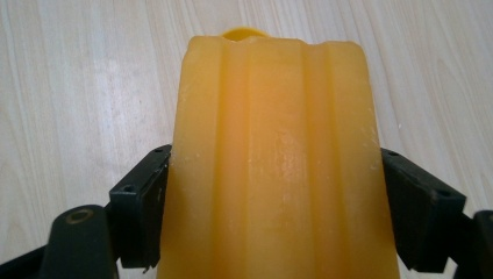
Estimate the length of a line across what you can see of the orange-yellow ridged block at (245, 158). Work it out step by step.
True size ≈ 6.4 cm
Opposite edges: (172, 158), (379, 158)
Size in the image = 379 − 172 = 207 px
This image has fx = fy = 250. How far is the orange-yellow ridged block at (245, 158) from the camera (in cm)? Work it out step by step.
Depth = focal length × true size / size in the image = 250 × 6.4 / 207 = 7.7 cm
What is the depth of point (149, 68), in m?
0.200
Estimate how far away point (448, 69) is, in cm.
21.4
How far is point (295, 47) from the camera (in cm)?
8.7
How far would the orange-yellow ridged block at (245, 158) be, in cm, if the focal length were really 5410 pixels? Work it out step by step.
Depth = focal length × true size / size in the image = 5410 × 6.4 / 207 = 167.3 cm
